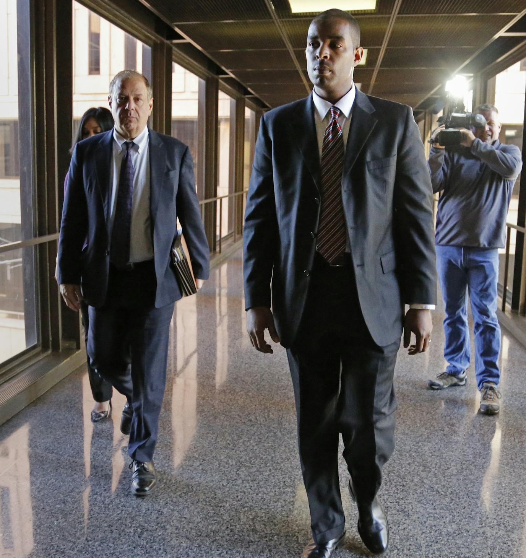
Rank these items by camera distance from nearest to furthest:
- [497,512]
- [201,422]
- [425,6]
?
[497,512]
[201,422]
[425,6]

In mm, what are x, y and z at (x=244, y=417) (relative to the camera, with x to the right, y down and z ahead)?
(-93, 714, 3235)

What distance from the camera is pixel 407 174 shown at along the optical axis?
182 cm

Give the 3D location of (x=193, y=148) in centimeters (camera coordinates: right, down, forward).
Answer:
(-95, -177, 853)

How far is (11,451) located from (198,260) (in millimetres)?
1204

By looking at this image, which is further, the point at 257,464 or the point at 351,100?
the point at 257,464

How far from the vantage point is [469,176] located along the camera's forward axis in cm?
350

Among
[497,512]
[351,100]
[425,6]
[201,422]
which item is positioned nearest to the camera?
[351,100]

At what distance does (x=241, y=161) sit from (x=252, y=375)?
7.80 meters

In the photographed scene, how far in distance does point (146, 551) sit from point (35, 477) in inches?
29.2

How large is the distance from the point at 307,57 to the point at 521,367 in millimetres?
3143

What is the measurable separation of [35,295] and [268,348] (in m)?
2.47

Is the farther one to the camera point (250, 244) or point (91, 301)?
point (91, 301)

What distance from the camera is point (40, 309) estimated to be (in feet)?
13.1

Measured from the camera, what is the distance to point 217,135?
8.97 meters

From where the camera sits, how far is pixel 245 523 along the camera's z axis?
2.23 meters

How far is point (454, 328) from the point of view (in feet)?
12.2

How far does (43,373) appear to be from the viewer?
11.8 ft

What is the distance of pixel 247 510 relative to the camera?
2.33 m

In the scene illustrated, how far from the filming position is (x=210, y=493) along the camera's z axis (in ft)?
8.06

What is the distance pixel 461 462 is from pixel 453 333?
1126mm

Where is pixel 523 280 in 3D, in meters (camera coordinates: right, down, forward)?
(2.32, 0.01, 5.58)
